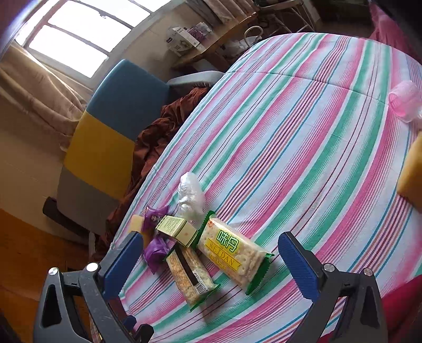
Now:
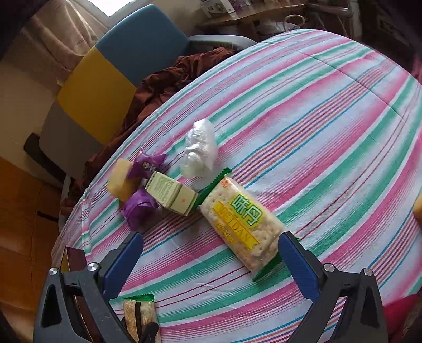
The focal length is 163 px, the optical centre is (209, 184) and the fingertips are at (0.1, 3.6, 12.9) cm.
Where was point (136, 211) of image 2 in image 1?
[154, 257]
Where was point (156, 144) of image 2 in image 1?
[160, 198]
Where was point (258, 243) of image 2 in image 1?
[241, 265]
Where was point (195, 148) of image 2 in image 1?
[185, 200]
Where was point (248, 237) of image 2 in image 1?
[233, 261]
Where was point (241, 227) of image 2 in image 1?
[226, 254]
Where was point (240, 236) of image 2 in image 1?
[227, 261]
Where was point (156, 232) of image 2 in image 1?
[169, 273]
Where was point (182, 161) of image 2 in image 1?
[178, 212]
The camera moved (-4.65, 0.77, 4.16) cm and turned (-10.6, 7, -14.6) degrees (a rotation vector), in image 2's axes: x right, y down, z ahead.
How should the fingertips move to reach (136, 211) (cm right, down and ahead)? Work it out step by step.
Same point in image 1: (154, 257)
Lens distortion: too large to triangulate
Estimated depth ≈ 20.7 cm
Right of the camera ≈ -10.1 cm
Down from the camera ≈ 3.7 cm
From the fingertips = (right, down, depth) − fingertips = (-10.1, 3.7, 20.7) − (0.1, 3.6, 12.9) = (-10.2, 0.1, 7.8) cm
If I closed now, would that point be between the fingertips? no
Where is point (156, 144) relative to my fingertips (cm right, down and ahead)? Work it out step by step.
Same point in image 1: (160, 198)
Lens distortion: small
Without the rotation = (160, 198) rotated by (10.6, -7, 14.6) degrees = (139, 152)
Disparity in x = 139 − 156 = -17 px
Pixels from centre = 139 − 209 = -70 px
Depth = (focal length × move right − pixels from centre × move ahead) ÷ disparity = (163 × (-4.65) − (-70) × 4.16) ÷ (-17) = (-757.95 − (-291.2)) ÷ (-17) = -466.75 ÷ (-17) = 27.5 cm
Right of the camera ≈ -9.6 cm
Down from the camera ≈ -7.2 cm
From the fingertips = (right, down, depth) − fingertips = (-9.6, -7.2, 27.5) − (0.1, 3.6, 12.9) = (-9.7, -10.8, 14.6) cm
If I closed now, would that point be between the fingertips? no
